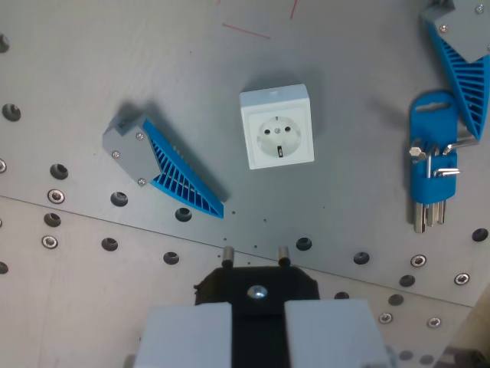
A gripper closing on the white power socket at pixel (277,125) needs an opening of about 6 centimeters.
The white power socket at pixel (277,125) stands 5 centimeters high.
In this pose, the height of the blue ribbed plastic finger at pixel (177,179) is 3 centimeters.
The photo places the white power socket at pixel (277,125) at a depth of 43 centimeters.
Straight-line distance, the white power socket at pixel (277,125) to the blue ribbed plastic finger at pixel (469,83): 17 centimeters.
